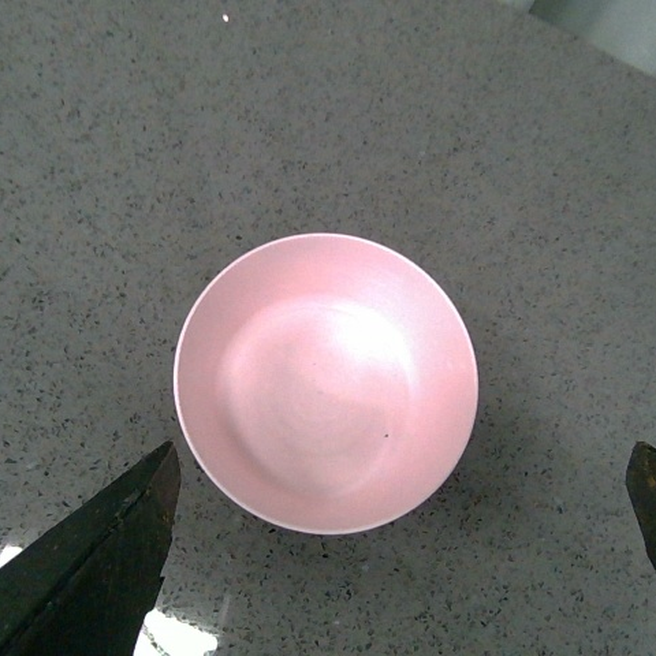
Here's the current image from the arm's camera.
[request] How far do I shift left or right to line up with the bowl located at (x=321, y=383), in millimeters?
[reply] Just about 21 mm to the left.
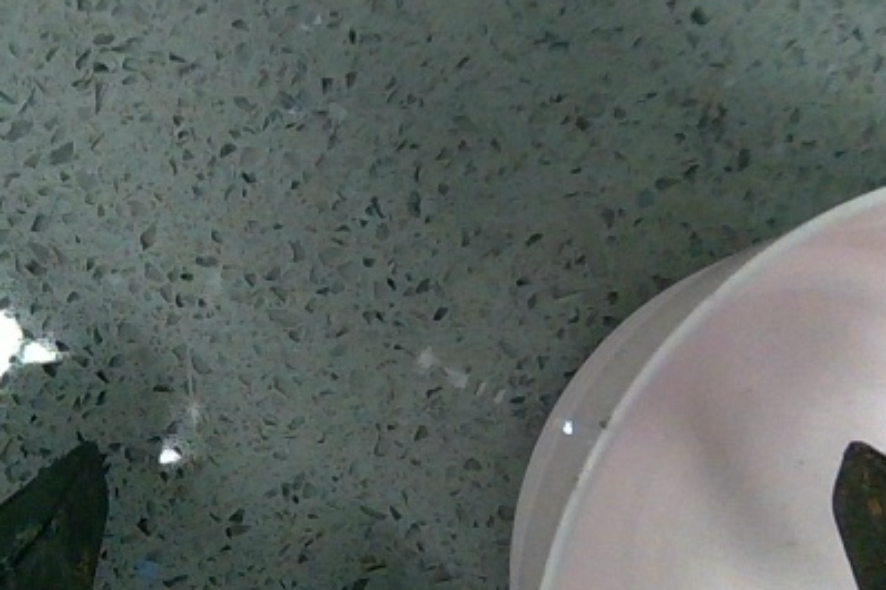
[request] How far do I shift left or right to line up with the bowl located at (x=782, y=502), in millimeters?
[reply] Just about 57 mm to the right.
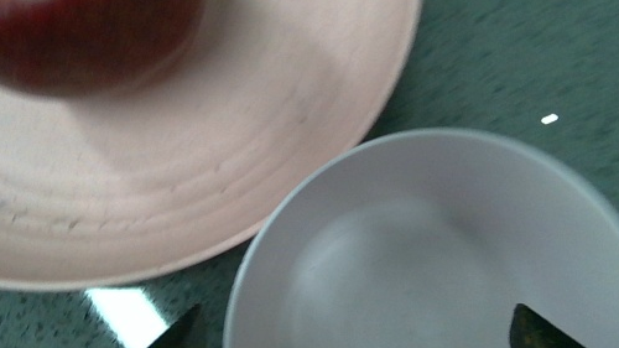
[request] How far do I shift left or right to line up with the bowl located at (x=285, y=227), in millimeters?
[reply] Just about 14 mm to the left.
